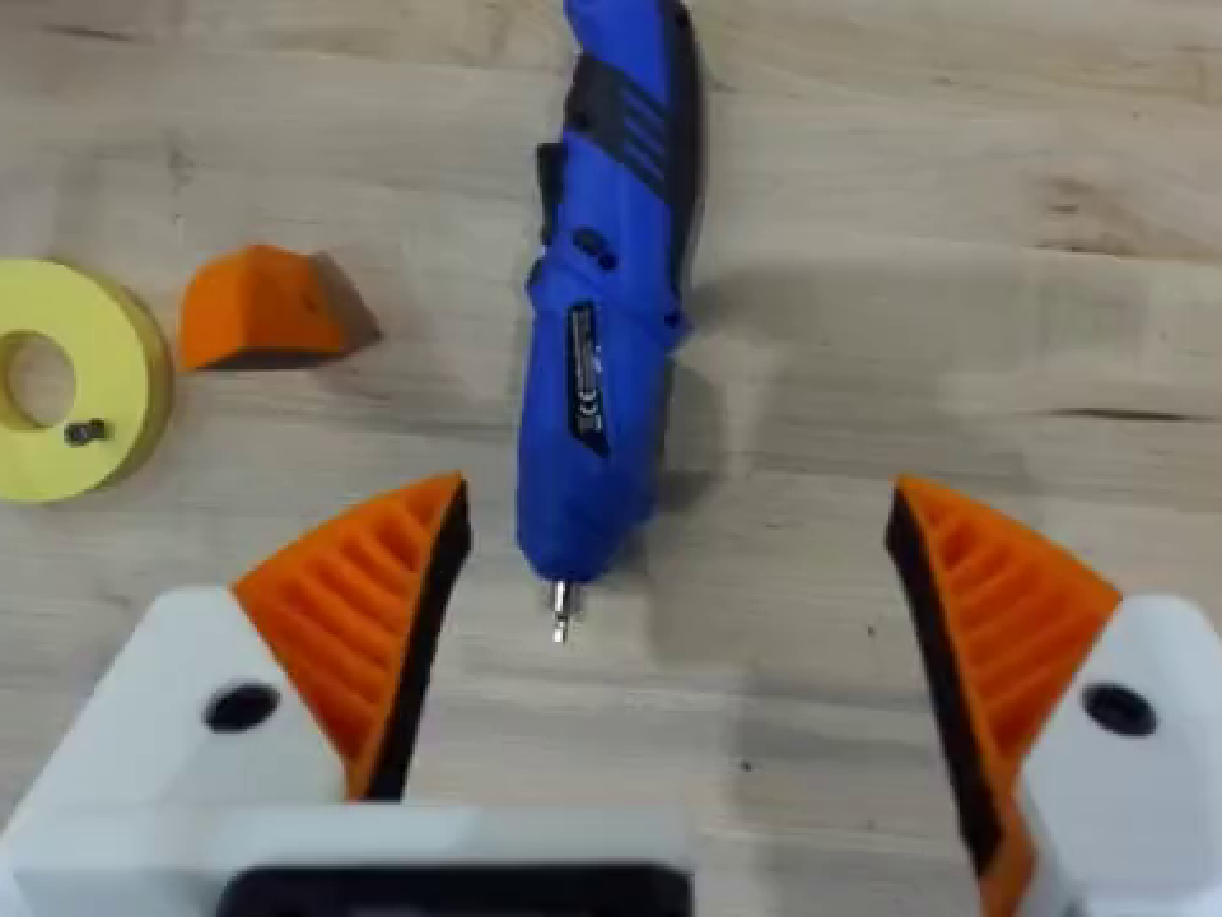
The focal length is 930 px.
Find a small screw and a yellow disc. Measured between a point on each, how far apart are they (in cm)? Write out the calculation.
Small screw: at (80, 431), depth ≈ 33.2 cm
Yellow disc: at (8, 301), depth ≈ 33.7 cm
Offset in the image plane ≈ 5.6 cm
Depth offset = 33.7 - 33.2 = 0.5 cm
Straight-line distance = √(offset in the image plane² + depth offset²) = √(5.6² + 0.5²) = 5.6 cm
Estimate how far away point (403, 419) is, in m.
0.357
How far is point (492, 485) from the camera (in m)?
0.359
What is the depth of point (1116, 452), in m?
0.357
